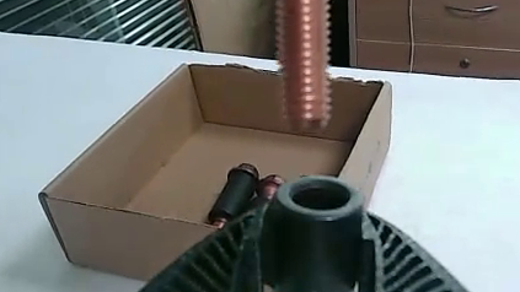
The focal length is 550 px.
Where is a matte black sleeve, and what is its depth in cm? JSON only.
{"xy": [316, 279], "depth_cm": 13.0}
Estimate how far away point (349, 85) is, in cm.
36.4
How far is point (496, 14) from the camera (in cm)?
159.8
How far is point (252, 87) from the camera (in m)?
0.39
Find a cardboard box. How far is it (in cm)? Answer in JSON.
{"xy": [102, 219], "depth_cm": 27.5}
